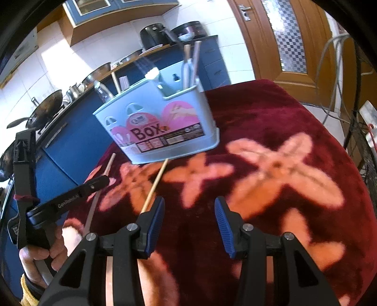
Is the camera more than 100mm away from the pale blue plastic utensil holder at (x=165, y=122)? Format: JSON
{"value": true}

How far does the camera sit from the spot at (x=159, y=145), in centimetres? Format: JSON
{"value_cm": 24.4}

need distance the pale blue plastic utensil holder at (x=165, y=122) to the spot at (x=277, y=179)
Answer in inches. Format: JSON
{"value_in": 6.8}

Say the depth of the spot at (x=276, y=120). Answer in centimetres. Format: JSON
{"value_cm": 22.0}

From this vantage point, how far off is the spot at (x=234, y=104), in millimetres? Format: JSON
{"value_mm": 316}

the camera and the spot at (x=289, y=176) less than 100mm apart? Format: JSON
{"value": false}

